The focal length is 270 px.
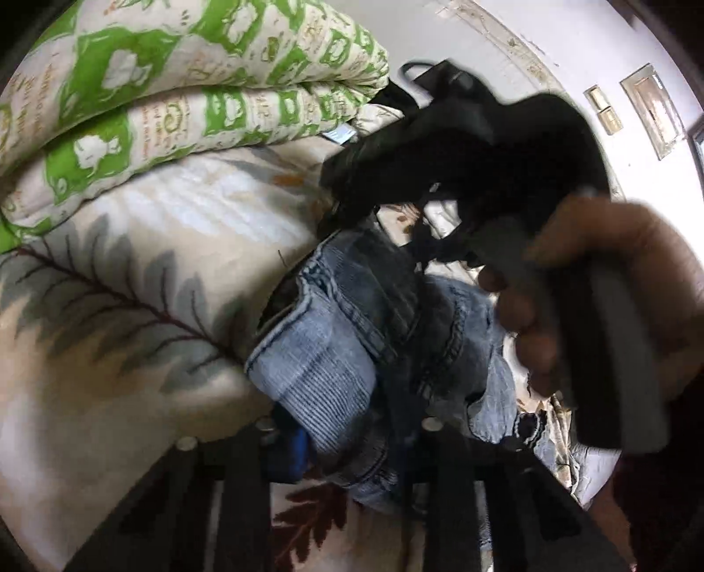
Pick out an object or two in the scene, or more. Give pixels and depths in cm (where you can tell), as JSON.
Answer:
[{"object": "blue denim pants", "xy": [335, 352], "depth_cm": 10.1}, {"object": "cream leaf-print blanket", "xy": [131, 272], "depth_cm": 8.9}, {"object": "folded green-and-white quilt", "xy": [175, 74]}, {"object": "white wall", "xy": [549, 53]}]

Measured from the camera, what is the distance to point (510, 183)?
3.15 inches

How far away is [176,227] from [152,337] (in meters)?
0.059

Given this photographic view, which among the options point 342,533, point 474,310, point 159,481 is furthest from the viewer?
point 474,310

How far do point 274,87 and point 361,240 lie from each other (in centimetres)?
16.1

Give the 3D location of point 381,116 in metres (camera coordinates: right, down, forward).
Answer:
(0.056, -0.304, 0.367)

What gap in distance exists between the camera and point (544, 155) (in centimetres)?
6.1

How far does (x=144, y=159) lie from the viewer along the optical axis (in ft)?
0.309

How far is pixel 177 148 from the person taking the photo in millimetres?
110

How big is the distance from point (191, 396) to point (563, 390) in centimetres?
13.8

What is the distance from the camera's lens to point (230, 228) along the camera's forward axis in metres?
0.138

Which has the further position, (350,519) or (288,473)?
(350,519)

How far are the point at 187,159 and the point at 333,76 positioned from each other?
0.170 meters

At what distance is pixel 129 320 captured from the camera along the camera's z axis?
0.270 feet

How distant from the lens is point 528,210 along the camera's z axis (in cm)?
8.8

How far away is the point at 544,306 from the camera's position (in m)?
0.079

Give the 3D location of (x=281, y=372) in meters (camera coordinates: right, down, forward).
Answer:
(-0.022, 0.024, 0.087)

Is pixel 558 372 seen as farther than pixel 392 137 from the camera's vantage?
No
